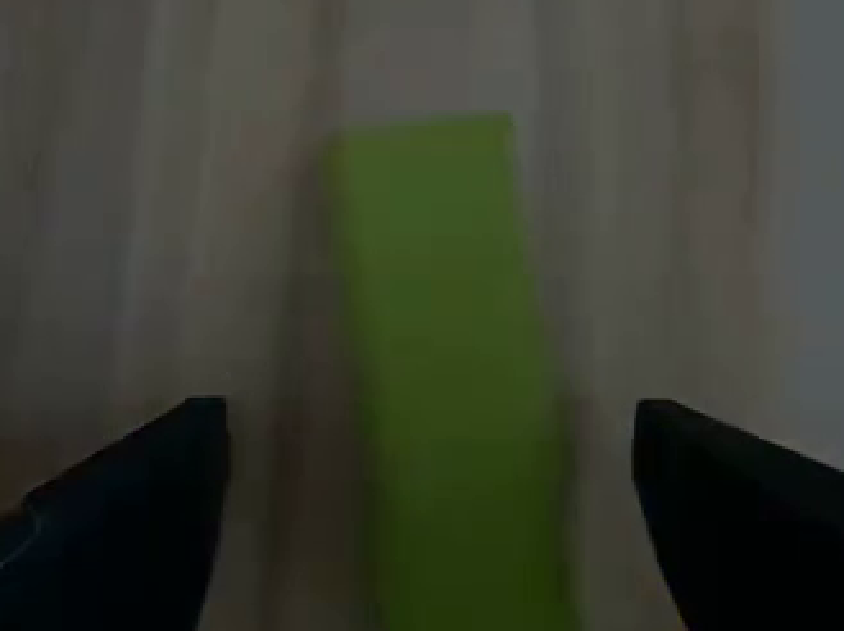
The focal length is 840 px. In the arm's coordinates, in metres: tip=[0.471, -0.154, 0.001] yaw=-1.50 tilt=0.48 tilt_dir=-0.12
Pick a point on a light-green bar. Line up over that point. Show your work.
Light-green bar: pixel (455, 401)
Where the gripper would land: (436, 430)
Gap right in the picture ≈ 0.000 m
Gap up in the picture ≈ 0.003 m
Picture right, in the arm's axes = (cos(yaw), sin(yaw)) = (cos(-1.50), sin(-1.50)) = (0.071, -0.997)
Picture up, in the arm's axes = (-sin(yaw), cos(yaw)) = (0.997, 0.071)
Move = gap right * picture right + gap up * picture up = 0.000 * (0.071, -0.997) + 0.003 * (0.997, 0.071) = (0.003, 0.000) m
Target = tip + move = (0.471, -0.154) + (0.003, 0.000) = (0.474, -0.154) m
Distance to move = sqrt(0.003^2 + 0.000^2) = 0.003 m
Lined up to begin with (within 0.02 m)? 0.003 < 0.02, so yes
